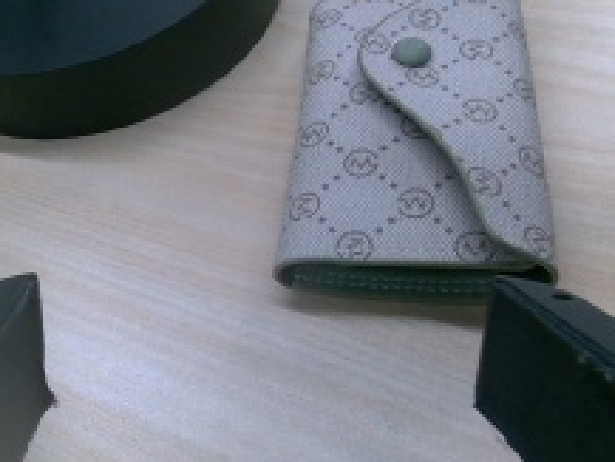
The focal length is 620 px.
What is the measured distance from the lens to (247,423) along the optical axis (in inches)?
5.75

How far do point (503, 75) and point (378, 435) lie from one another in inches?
3.88

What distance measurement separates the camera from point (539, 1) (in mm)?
228

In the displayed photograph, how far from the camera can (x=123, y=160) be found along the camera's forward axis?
19.8cm

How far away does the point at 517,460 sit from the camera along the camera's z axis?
0.459 feet

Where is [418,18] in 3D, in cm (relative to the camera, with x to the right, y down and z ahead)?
(3.0, -6.0, 18.7)

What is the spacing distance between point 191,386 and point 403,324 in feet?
0.183

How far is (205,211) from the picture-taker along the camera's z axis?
184 millimetres

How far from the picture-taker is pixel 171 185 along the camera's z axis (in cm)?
19.0

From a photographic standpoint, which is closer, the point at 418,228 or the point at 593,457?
the point at 593,457

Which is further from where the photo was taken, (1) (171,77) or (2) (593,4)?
(2) (593,4)

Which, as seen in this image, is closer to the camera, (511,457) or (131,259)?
(511,457)

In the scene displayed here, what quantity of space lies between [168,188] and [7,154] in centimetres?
6.4

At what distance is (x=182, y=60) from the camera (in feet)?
0.658

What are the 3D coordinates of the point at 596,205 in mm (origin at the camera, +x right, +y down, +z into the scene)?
(75, -6, 179)

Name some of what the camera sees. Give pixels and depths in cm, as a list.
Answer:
- beige patterned key pouch [420,145]: 16.3 cm
- tray [32,89]: 18.8 cm

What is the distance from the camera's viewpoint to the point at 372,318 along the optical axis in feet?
0.528

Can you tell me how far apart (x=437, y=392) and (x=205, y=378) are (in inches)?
2.21
